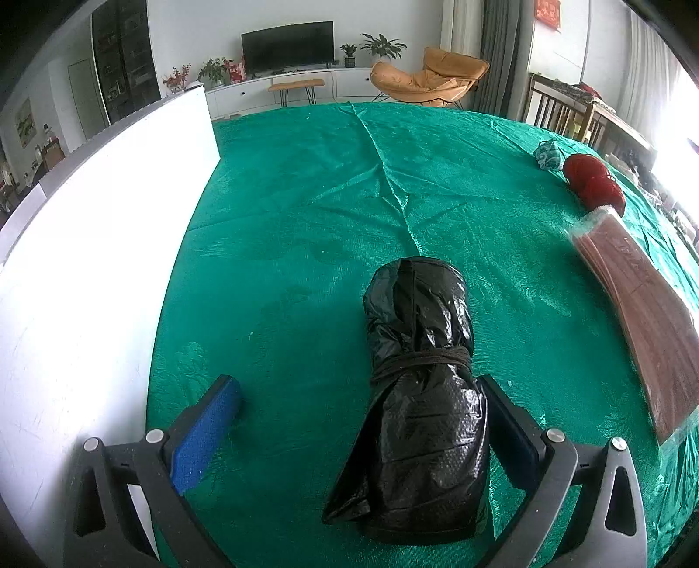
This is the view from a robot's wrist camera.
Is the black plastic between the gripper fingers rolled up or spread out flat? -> rolled up
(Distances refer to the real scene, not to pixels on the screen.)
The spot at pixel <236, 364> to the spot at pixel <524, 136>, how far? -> 54.7 centimeters.
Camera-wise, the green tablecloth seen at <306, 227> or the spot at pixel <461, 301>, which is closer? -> The spot at pixel <461, 301>.
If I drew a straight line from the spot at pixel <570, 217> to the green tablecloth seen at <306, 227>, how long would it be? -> 25.5 centimeters.
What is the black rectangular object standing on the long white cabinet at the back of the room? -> a television
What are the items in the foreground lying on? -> a wrinkled green covering
